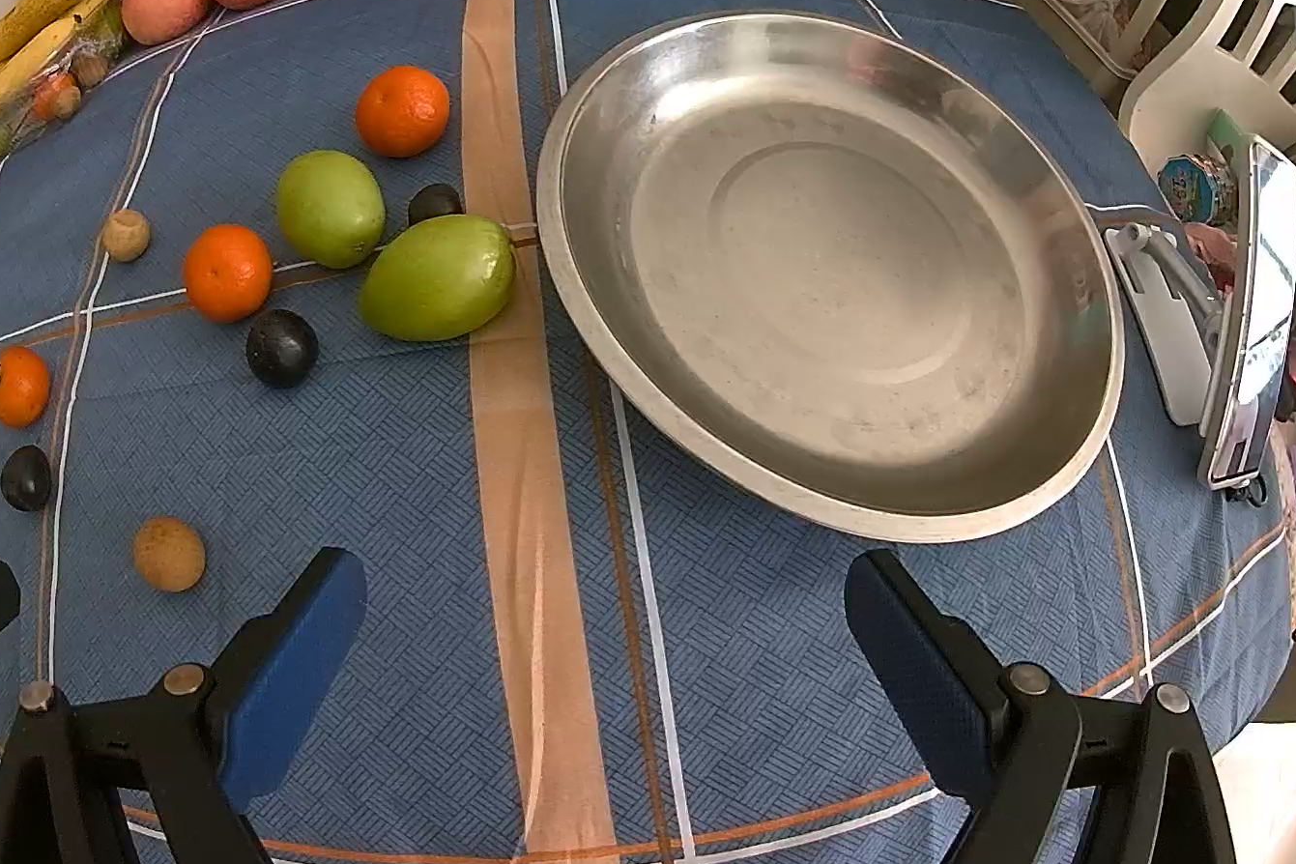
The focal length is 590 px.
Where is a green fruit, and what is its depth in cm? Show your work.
Location: (446, 274)
Edges: (436, 217), (436, 340)
Size in the image = 340 − 217 = 123 px
Actual size ≈ 3.9 cm
Depth = focal length × actual size ÷ size in the image = 590 × 3.9 ÷ 123 = 18.7 cm
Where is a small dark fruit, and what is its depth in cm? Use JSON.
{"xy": [278, 348], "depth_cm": 17.8}
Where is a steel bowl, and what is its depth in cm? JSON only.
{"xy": [805, 244], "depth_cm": 21.6}
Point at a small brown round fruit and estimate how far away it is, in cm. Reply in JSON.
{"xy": [166, 549], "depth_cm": 15.0}
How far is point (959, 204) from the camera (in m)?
0.226
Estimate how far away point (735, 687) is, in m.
0.154
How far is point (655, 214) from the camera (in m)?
0.217
